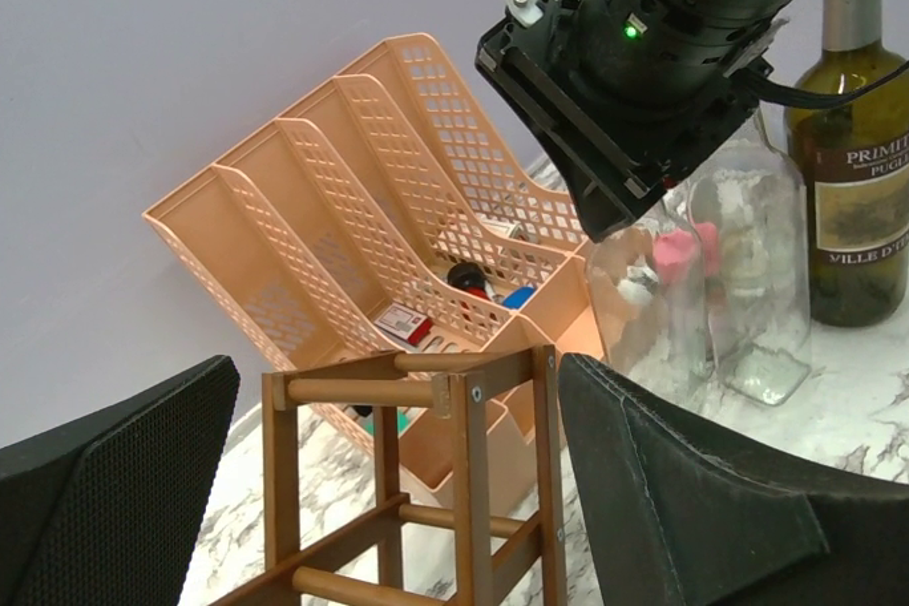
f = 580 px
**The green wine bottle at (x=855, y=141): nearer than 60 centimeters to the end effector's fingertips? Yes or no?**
yes

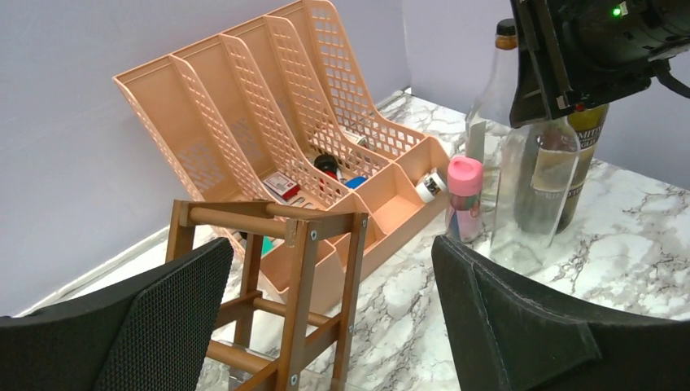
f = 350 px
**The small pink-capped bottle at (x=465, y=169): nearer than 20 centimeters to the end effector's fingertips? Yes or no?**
no

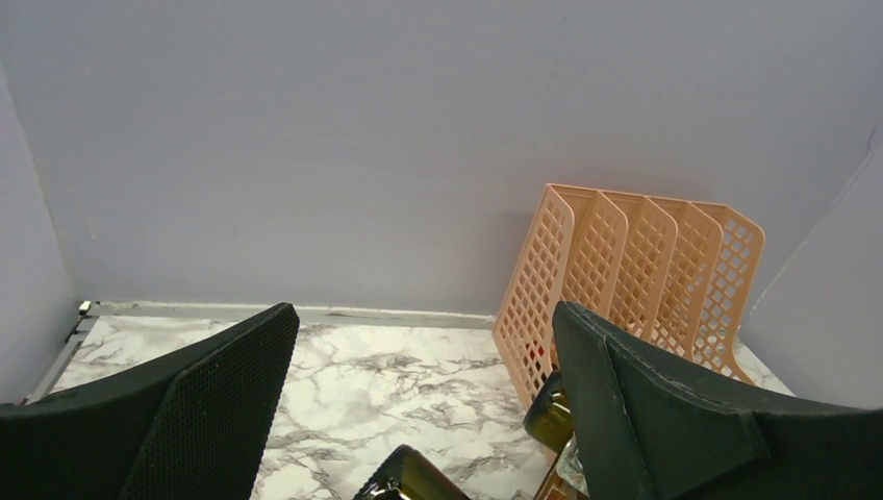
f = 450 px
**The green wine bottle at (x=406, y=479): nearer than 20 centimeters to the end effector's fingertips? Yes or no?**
yes

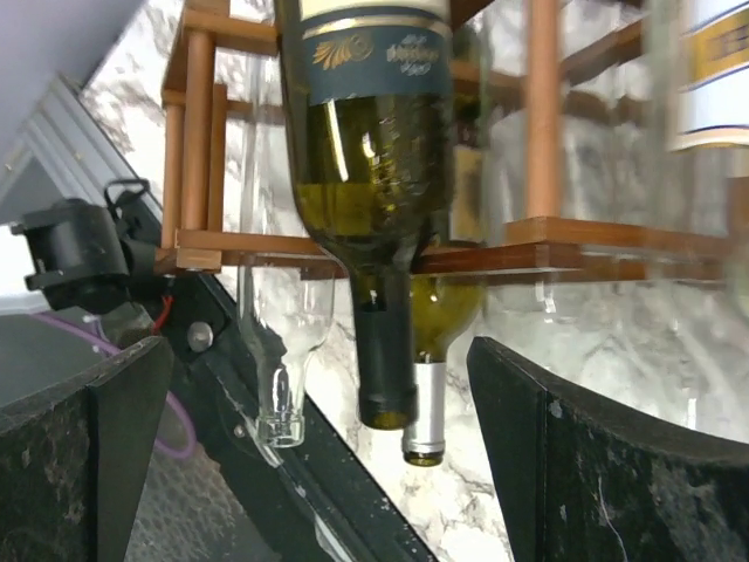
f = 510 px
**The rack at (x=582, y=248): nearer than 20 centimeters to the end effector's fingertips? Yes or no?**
yes

